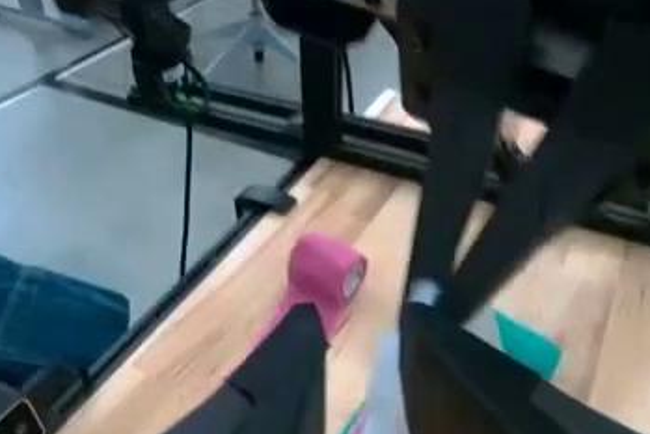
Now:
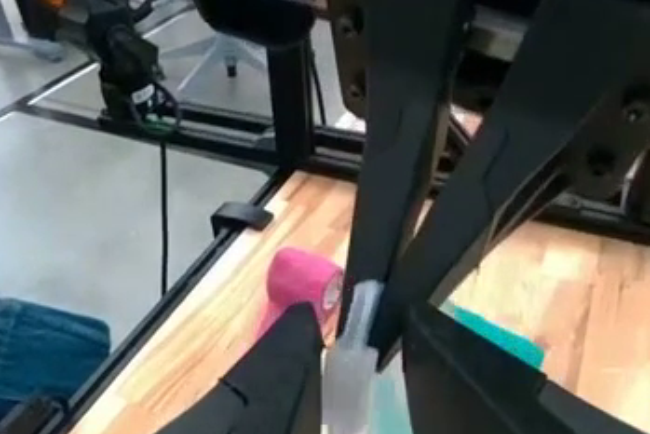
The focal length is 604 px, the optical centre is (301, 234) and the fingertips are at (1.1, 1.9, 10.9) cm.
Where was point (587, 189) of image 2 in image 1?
[626, 198]
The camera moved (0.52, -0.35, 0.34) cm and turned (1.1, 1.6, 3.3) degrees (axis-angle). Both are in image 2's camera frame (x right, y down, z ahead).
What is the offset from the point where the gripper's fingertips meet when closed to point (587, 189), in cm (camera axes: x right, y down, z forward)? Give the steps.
Match in image 1: (626, 198)
Lens distortion: small
With the camera's turn undone = (626, 198) rotated by (-1.1, -1.6, -3.3) degrees = (602, 192)
Shift in x = 602 − 587 = 15 px
Pixels from centre = 602 − 301 = 301 px
Depth = (focal length × move right − pixels from centre × move ahead) / shift = (604 × 0.52 − 301 × 0.34) / 15 = (314.08 − 102.34) / 15 = 211.74 / 15 = 14.1 cm
Right of the camera = (x − centre x) × depth / focal length = (587 − 301) × 14.1 / 604 = 6.7 cm
Down from the camera = (y − centre y) × depth / focal length = (189 − 234) × 14.1 / 604 = -1.1 cm
Offset = (right, down, depth) − fingertips = (6.7, -1.1, 14.1) − (1.1, 1.9, 10.9) = (5.6, -3.0, 3.2) cm
Would closing now pinch that exact spot? no
